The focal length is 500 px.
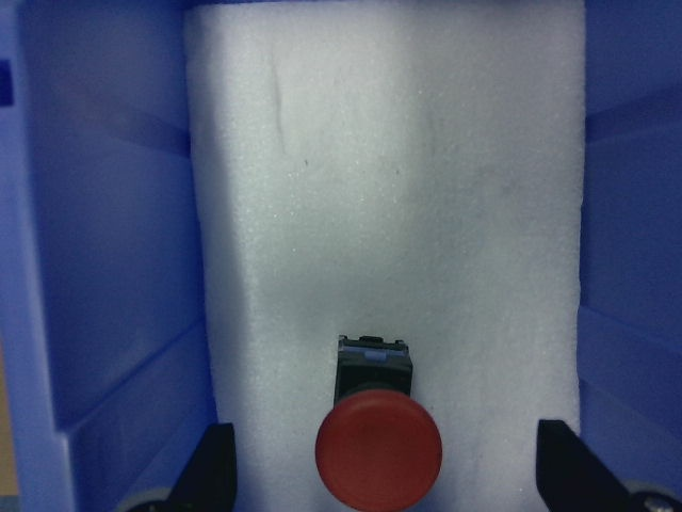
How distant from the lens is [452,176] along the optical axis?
0.769 ft

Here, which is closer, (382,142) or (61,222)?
(61,222)

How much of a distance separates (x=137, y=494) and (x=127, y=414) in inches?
1.17

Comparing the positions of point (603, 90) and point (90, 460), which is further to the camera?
point (603, 90)

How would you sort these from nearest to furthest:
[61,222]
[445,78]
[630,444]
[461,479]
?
1. [61,222]
2. [630,444]
3. [445,78]
4. [461,479]

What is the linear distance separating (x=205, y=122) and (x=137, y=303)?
0.322ft

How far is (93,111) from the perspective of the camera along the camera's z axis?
15.5cm

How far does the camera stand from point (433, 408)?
24.6cm

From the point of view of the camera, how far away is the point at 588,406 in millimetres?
229

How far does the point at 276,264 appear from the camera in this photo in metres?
0.239

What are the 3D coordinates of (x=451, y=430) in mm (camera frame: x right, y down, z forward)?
(51, 87, 249)

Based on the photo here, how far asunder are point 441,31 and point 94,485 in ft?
0.727

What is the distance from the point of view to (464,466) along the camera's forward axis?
25.1 centimetres

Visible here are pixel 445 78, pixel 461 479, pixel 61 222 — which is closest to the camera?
pixel 61 222

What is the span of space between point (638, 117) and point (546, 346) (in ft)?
0.370

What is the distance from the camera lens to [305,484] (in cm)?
25.0

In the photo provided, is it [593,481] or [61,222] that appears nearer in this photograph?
[593,481]

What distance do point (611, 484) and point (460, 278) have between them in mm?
134

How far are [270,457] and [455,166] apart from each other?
0.554ft

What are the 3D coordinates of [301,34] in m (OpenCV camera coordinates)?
(-0.022, -0.102, 0.226)

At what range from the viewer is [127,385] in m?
0.168

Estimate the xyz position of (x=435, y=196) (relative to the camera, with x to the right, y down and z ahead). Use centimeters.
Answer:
(4.0, -2.9, 23.5)

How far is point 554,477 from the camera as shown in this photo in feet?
0.439
